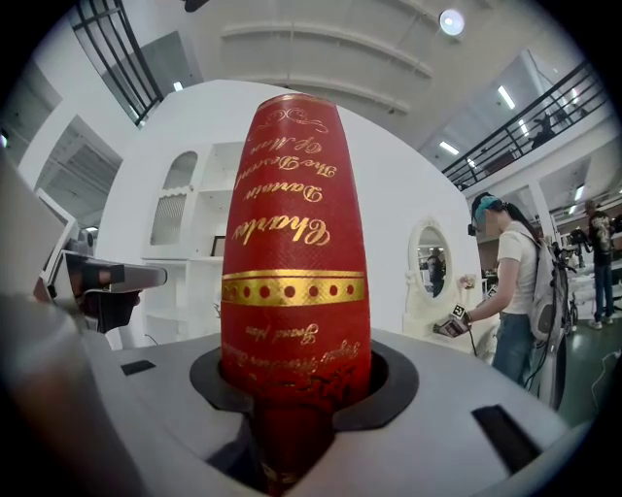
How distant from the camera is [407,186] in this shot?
41.38 inches

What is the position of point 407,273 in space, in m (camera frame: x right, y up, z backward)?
(0.661, -0.169, -0.881)

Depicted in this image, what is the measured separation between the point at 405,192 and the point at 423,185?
0.30 m

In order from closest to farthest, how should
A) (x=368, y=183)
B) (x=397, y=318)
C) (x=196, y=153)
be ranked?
(x=196, y=153) → (x=397, y=318) → (x=368, y=183)

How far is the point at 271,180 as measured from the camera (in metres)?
0.06

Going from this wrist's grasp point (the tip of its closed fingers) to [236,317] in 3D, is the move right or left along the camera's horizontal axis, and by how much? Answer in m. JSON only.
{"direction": "left", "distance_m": 0.023}

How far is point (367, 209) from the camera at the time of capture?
932 mm

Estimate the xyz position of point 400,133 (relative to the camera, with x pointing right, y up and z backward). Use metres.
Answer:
(2.110, 2.678, -2.565)

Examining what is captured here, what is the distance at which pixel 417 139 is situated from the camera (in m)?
2.74

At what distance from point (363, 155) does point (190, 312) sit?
1485 millimetres

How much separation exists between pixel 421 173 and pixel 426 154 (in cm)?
311.8

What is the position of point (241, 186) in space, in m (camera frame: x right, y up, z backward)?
(-0.033, 0.030, -0.064)

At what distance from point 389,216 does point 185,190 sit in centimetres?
121.1

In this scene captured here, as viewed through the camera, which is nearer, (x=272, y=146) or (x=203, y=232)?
(x=272, y=146)

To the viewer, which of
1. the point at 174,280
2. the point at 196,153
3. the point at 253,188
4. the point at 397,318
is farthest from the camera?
the point at 397,318

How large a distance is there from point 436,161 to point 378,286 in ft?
14.81

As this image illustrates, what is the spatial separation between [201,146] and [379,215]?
1.16m

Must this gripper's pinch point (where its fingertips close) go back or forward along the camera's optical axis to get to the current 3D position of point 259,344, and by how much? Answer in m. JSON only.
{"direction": "back", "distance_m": 0.058}

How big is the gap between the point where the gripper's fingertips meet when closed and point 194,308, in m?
0.67

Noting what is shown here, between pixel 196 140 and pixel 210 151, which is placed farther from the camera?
pixel 196 140

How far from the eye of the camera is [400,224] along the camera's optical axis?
96.0cm

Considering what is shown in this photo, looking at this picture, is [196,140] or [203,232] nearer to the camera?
[203,232]

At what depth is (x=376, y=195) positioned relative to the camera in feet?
3.18

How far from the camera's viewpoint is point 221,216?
0.77 meters

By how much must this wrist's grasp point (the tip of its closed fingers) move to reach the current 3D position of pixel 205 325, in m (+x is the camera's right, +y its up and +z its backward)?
(-0.491, -0.317, -0.458)

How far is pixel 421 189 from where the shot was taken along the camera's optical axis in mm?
1080

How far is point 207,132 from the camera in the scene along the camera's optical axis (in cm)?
77.5
